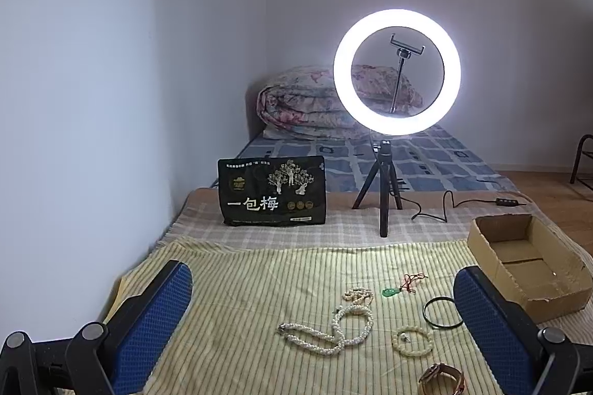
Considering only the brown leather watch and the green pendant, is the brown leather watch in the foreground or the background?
The foreground.
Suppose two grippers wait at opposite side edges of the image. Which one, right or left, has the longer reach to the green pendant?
Left.
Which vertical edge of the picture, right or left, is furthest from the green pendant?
Left.
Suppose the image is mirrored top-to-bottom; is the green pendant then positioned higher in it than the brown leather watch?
No.
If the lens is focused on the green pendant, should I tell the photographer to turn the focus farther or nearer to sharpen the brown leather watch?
Nearer.
